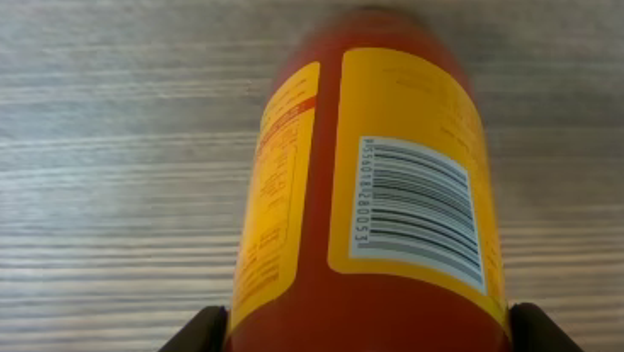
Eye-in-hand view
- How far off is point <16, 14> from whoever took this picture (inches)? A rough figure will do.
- Roughly 7 in.
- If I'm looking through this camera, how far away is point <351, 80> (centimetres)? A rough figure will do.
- Close to 11 cm.
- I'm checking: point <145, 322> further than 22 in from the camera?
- no
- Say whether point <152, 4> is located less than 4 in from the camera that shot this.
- no
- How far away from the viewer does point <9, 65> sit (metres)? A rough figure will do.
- It's roughly 0.19 m from the lens.
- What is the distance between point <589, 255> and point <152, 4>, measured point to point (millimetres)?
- Around 194 mm, point to point.
